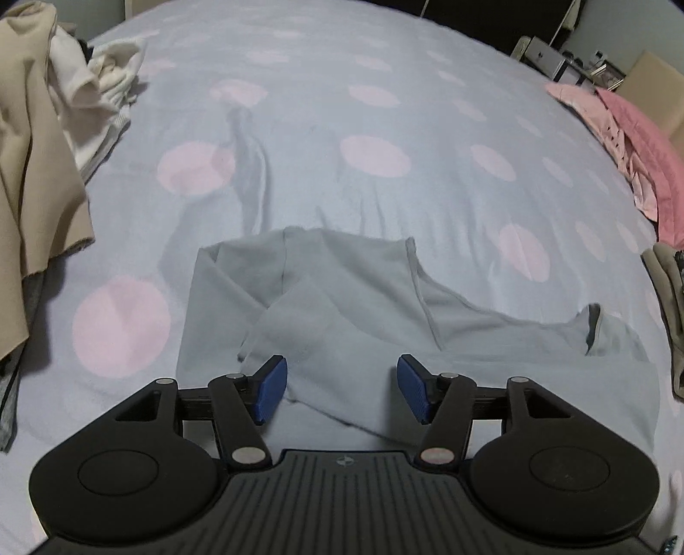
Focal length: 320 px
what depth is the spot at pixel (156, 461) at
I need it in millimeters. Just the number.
52
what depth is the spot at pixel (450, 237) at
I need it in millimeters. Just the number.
268
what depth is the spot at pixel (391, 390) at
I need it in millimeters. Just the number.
167
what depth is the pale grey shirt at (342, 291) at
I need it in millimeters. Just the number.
200
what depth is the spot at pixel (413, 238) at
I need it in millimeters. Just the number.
256
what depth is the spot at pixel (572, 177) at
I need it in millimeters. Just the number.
444
